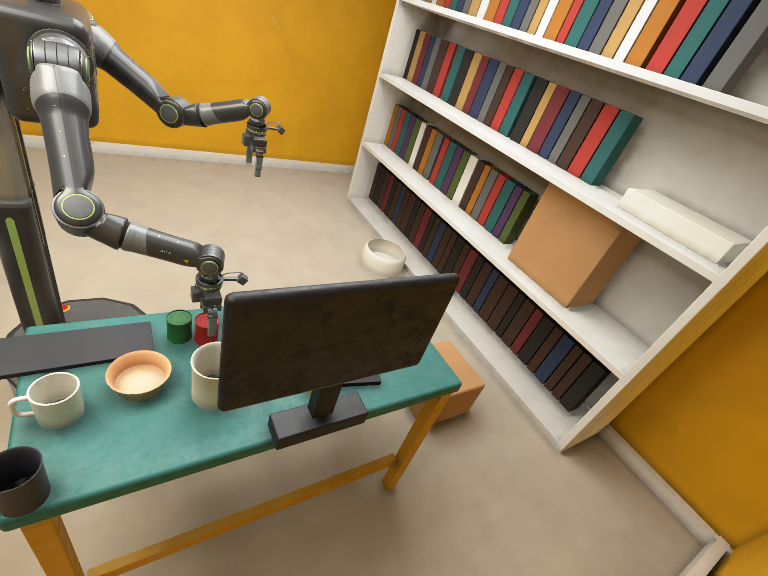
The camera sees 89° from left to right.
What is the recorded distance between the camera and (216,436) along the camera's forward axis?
0.97 m

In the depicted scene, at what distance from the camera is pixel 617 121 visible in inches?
79.59

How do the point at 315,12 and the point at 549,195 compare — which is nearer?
the point at 549,195

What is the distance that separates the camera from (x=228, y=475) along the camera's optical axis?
1.61m

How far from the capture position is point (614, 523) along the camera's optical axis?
6.425 feet

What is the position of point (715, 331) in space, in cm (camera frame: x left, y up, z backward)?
(-165.4, -21.7, -194.8)

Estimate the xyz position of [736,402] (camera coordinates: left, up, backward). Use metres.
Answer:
(-1.718, -0.558, -1.903)

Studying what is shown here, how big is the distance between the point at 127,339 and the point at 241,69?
3317 mm

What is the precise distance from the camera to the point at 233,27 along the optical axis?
334.3 cm

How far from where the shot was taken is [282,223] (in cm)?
333.4

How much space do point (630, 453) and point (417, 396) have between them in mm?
1776

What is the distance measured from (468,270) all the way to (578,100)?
1.30 meters

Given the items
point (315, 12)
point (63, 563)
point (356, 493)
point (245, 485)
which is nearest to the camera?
point (63, 563)

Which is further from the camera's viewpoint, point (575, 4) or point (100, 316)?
point (575, 4)

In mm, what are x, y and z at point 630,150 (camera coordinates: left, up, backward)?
(-1358, 757, -2150)

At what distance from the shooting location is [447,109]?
282.3 cm

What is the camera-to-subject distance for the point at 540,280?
2.35m

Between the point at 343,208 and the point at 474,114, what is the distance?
1.58m

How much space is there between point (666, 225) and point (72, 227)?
7.169 ft

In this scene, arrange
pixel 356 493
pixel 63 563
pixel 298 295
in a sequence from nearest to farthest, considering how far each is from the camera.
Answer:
1. pixel 298 295
2. pixel 63 563
3. pixel 356 493

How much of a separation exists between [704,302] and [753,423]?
78.4 cm

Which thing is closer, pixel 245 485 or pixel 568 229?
pixel 245 485

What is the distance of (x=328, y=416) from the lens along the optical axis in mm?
1050
